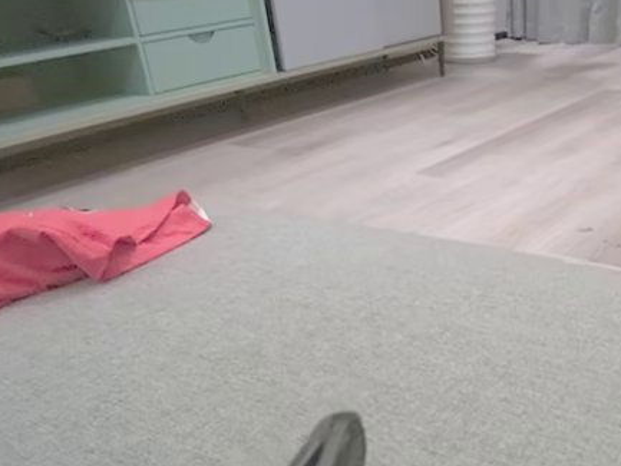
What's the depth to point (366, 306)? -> 383 mm
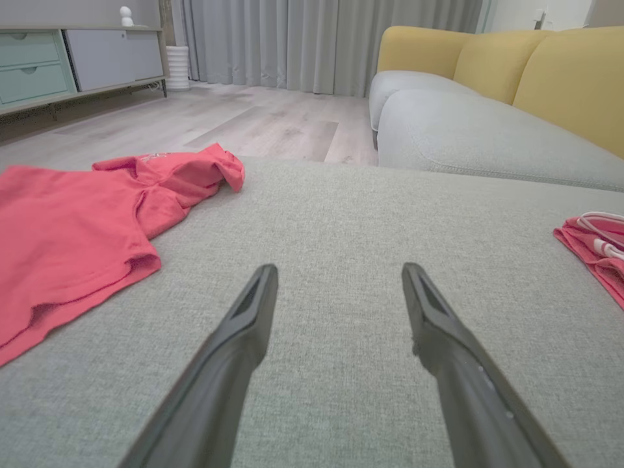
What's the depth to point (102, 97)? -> 2610 mm
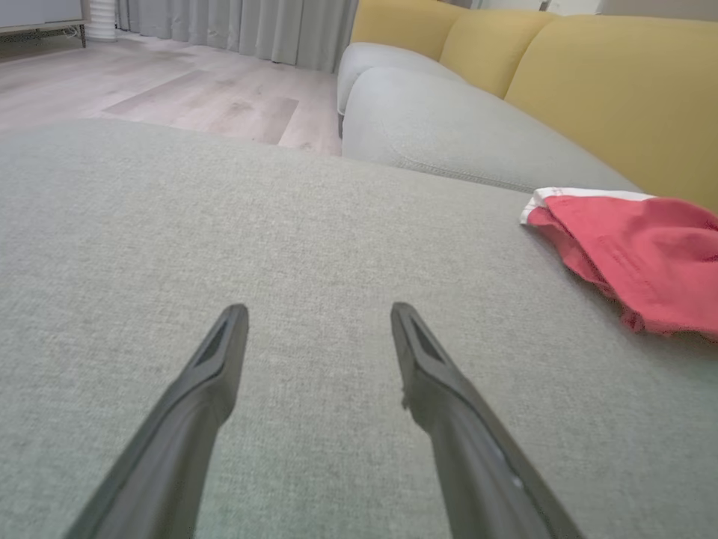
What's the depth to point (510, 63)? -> 1597 mm
